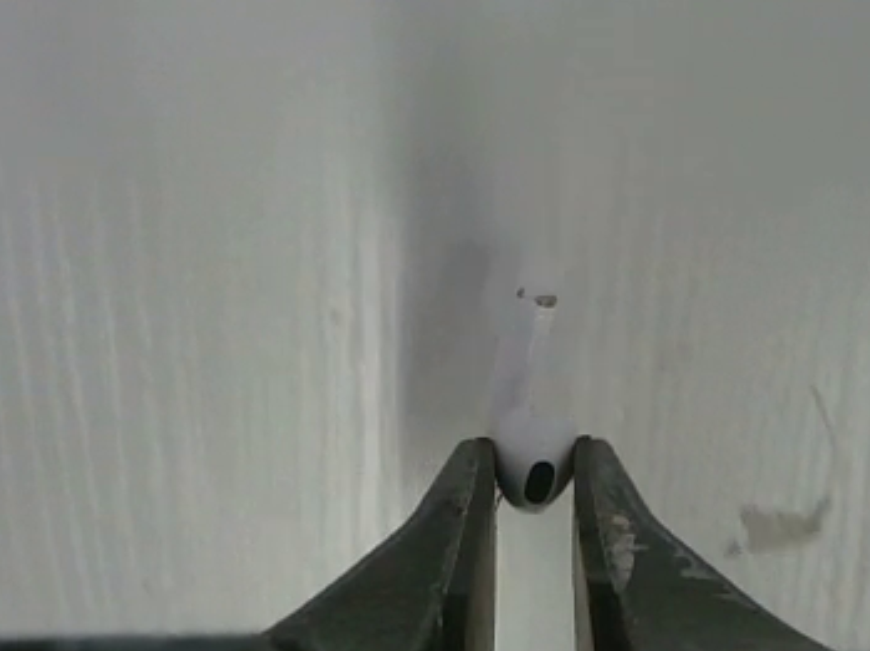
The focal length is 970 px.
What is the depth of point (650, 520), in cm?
10.8
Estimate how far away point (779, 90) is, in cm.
14.4
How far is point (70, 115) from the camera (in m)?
0.145
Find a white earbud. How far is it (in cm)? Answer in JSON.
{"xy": [530, 441], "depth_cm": 14.5}
